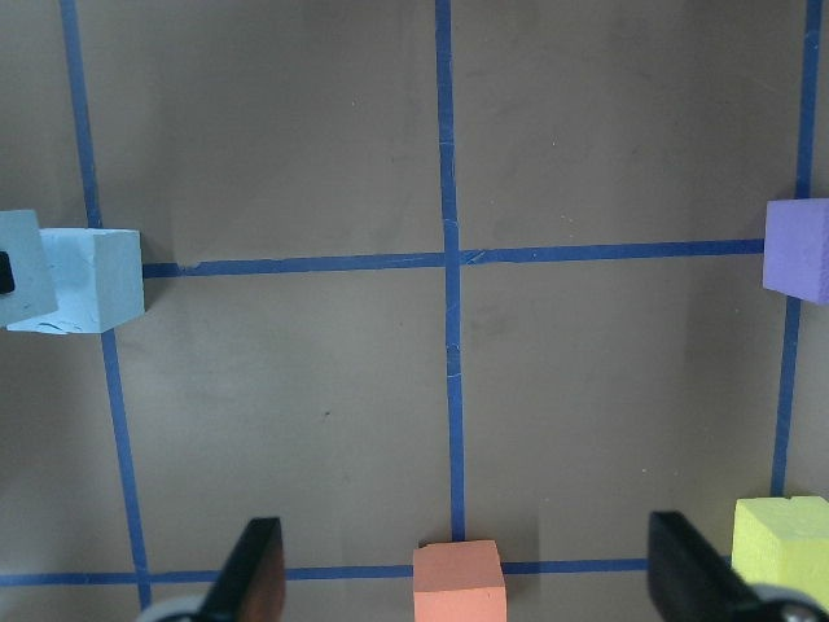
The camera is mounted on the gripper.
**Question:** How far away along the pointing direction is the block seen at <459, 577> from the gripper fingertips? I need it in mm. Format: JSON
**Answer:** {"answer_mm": 235}

